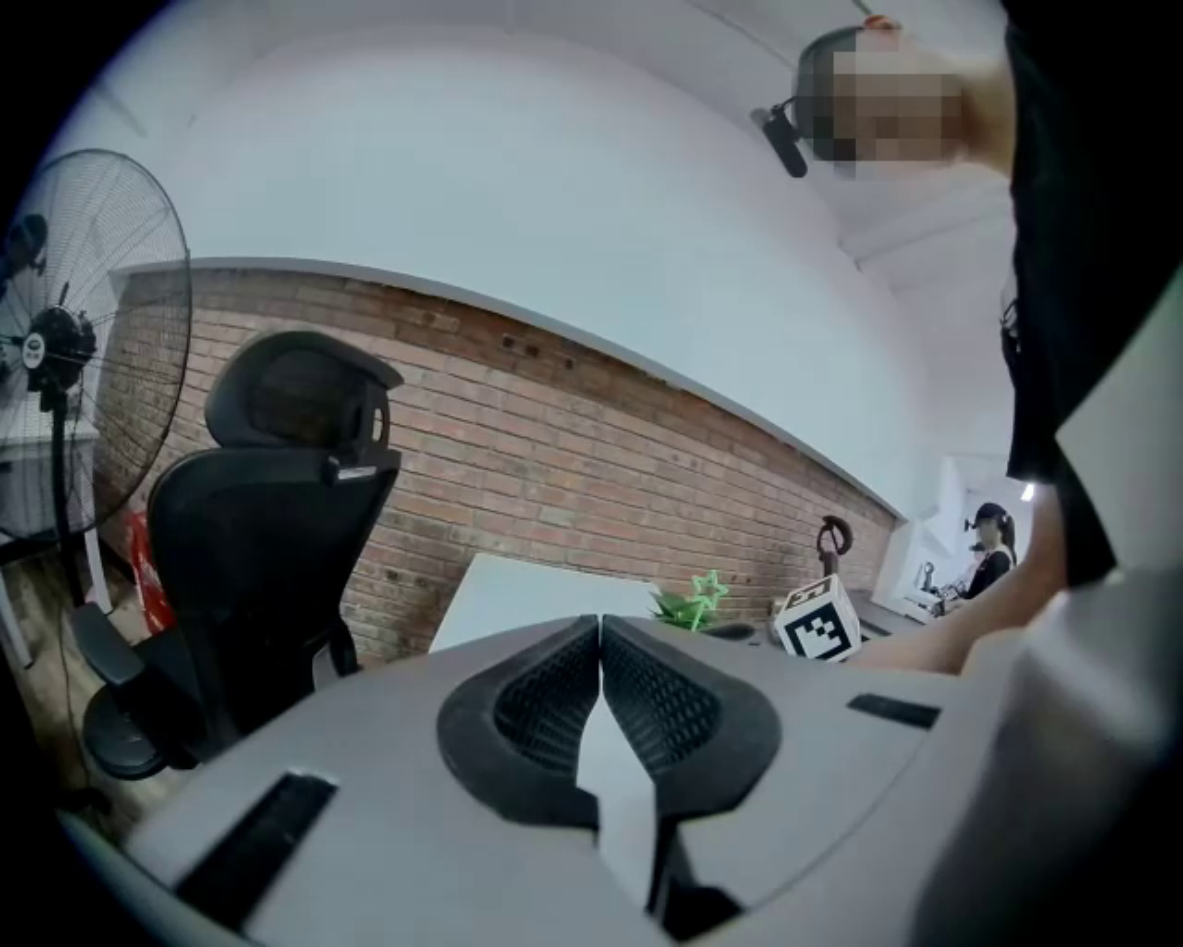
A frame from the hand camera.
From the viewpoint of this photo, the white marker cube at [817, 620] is 20.2 centimeters away.
